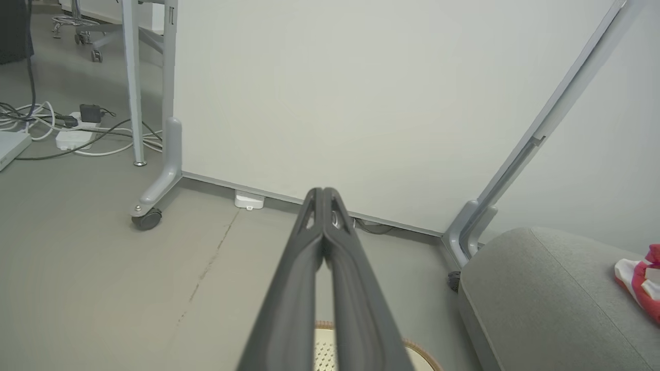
**Estimate depth: the spot at pixel (542, 64). Use mm.**
roughly 616 mm

**Depth estimate for the spot at pixel (564, 319), please. Use mm.**
roughly 410 mm

**What's the length of the vector from the spot at pixel (118, 30) to the spot at pixel (606, 221)? Use mm.**
roughly 3231 mm

**How far would I have to move to get from the spot at pixel (344, 119) to the spot at pixel (564, 319) in a straight line? Use mm.**
roughly 608 mm

**is the spot at pixel (344, 119) nearer to camera compared to the spot at pixel (118, 30)
Reply YES or NO.**
YES

**Let me know the depth of the spot at pixel (243, 100). Use mm.**
roughly 660 mm

**Estimate the camera's range to the spot at pixel (606, 221). Use mm.**
roughly 883 mm

**please estimate depth for the spot at pixel (406, 60)
Use mm.**
roughly 612 mm

